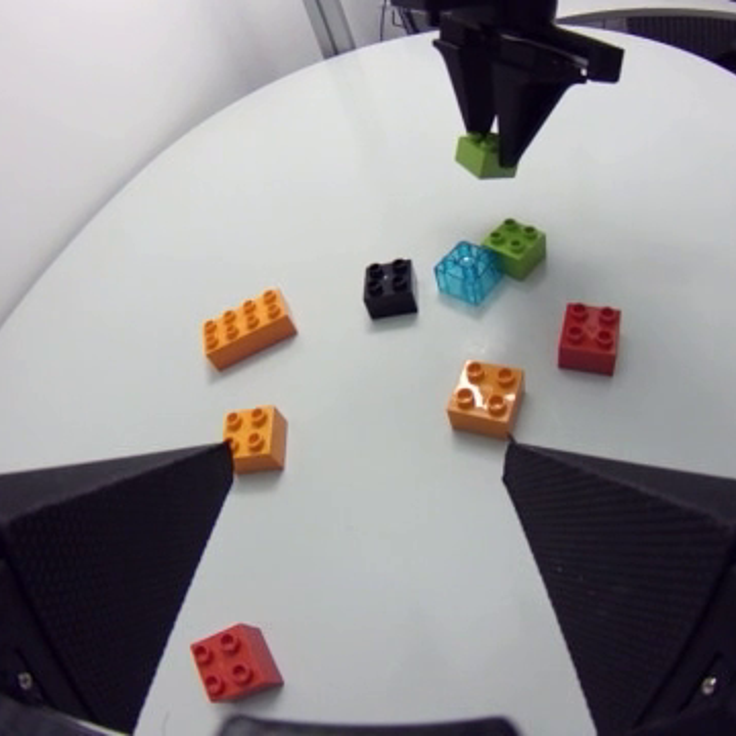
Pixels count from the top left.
**If the photo were rotated 180 degrees, which side would the green brick located at 516,242 end up on, left or right?**
Left

**If the image is split into two equal columns numbered 0 and 1 from the left, which holds the green brick located at 516,242, column 1 or column 0?**
Column 1

**After the wrist spins the camera 180 degrees about its viewing axis, where does the small orange brick located at 252,428 appear, left or right?**
Right

